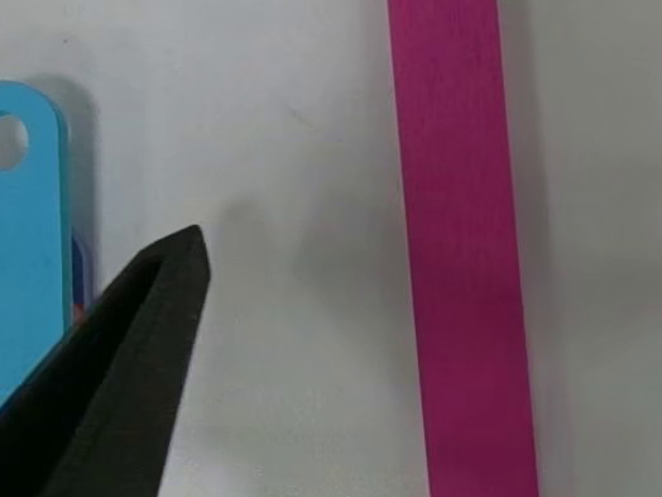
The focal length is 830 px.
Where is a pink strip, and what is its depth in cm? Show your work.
Location: (466, 299)
Endpoints: (413, 303), (522, 294)
Apparent size = √((522 - 413)² + (303 - 294)²) = 109 px
True size ≈ 1.8 cm
Distance from the camera = focal length · true size / apparent size = 830 · 1.8 / 109 = 13.7 cm
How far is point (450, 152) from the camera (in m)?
0.136
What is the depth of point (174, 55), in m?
0.144
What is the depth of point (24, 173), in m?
0.134
